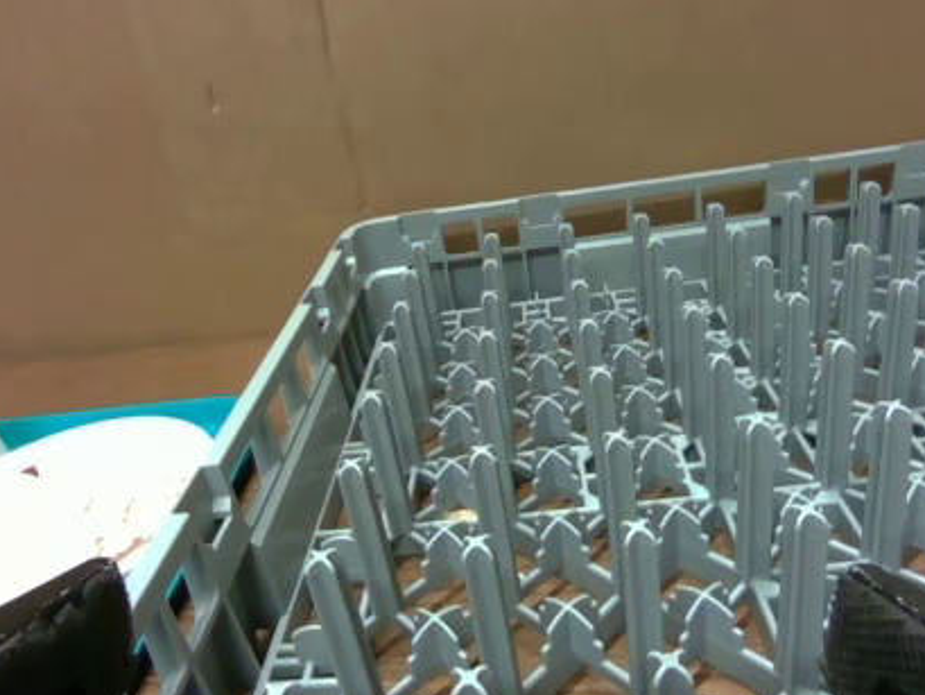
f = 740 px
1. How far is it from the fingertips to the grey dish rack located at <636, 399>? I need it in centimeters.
34.2 centimetres
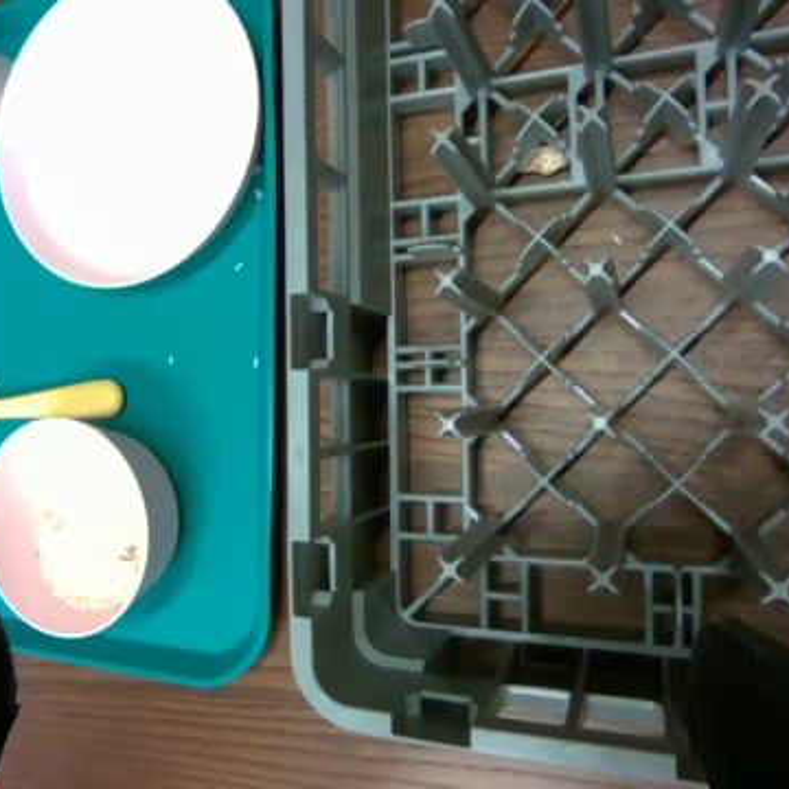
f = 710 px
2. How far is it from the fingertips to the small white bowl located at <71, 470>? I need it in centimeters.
35.5 centimetres
